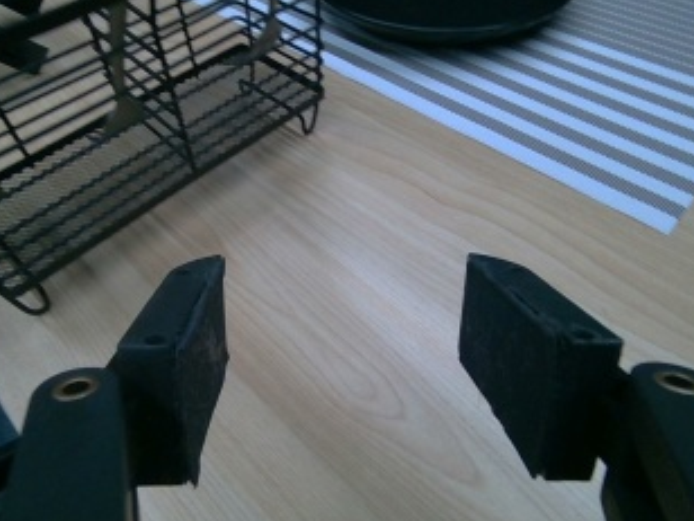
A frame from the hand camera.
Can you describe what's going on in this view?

Two dark gripper fingers reach in over a light, wood-grained surface with nothing between them. A black wire rack stands at the upper left, and a striped grey and white mat lies at the upper right with part of a dark, rounded object on it.

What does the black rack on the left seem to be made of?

Black metal wire

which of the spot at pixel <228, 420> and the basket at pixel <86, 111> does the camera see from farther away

the basket at pixel <86, 111>

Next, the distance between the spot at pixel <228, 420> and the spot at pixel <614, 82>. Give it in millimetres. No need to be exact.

330 mm

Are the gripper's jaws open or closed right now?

The gripper's jaws are open, with a wide gap between them.

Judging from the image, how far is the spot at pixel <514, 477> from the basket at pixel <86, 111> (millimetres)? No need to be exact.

310 mm

